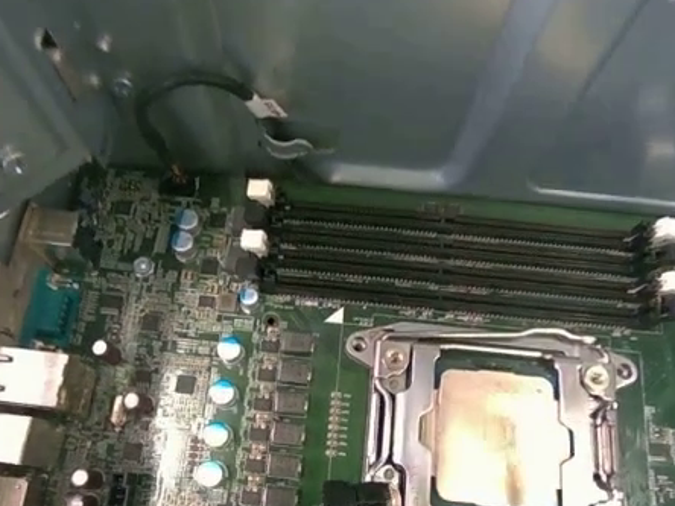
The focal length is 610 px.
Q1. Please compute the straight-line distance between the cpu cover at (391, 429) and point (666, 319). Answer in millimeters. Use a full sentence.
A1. The straight-line distance between the cpu cover at (391, 429) and point (666, 319) is 102 mm.

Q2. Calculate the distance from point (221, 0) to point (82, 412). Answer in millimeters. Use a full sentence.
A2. The real-world distance between point (221, 0) and point (82, 412) is approximately 136 mm.

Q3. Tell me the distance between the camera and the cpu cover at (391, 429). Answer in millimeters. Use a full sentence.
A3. In this image, the depth of the cpu cover at (391, 429) is roughly 199 mm.

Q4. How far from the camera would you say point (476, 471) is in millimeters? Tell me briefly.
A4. Looking through the camera, point (476, 471) is about 192 mm away.

